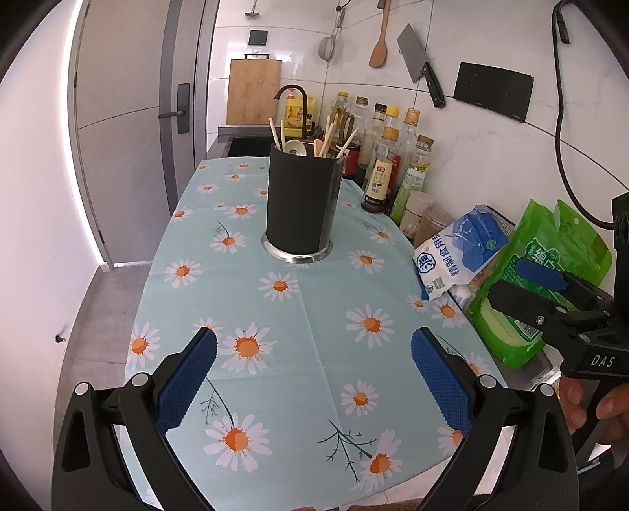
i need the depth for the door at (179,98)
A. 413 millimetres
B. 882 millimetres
B
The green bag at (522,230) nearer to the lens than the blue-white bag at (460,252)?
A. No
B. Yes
B
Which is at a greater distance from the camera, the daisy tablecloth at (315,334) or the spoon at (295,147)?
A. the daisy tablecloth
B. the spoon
B
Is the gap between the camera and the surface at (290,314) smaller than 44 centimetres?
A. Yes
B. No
A
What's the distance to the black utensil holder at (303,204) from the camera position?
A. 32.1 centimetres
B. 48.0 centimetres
A
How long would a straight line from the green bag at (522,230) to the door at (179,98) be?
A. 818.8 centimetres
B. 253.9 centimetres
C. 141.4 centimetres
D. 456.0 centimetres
C
